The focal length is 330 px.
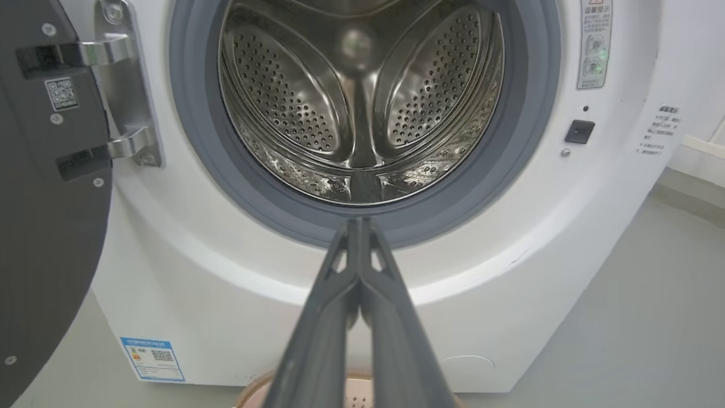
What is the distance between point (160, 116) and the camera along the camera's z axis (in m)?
0.307

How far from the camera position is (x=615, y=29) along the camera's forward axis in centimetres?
27.0

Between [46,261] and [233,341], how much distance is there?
0.849 feet

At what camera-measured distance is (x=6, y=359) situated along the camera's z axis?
24.8 centimetres

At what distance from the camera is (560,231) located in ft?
1.188

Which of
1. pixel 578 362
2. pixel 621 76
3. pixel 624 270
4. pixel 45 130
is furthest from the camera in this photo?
pixel 624 270

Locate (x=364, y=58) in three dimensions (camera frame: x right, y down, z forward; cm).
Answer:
(0.5, -29.3, 67.3)

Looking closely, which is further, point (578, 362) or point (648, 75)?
point (578, 362)

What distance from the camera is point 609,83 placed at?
295 millimetres

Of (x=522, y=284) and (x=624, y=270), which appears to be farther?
(x=624, y=270)

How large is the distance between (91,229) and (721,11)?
1.796ft

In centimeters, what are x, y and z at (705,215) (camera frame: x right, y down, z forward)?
(138.0, 4.4, 126.0)

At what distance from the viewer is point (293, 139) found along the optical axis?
752 mm

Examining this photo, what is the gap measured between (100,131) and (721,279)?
145.0 centimetres

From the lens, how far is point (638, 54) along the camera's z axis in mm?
272

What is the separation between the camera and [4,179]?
214mm

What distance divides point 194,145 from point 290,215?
118 millimetres

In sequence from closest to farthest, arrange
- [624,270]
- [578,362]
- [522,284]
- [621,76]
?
[621,76] → [522,284] → [578,362] → [624,270]

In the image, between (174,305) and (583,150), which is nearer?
(583,150)

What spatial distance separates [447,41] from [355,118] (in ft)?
0.792

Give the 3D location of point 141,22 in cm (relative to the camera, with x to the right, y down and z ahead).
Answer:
(-17.8, -14.6, 26.5)

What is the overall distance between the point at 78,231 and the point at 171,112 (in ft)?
0.415

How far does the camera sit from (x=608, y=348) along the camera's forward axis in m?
0.687
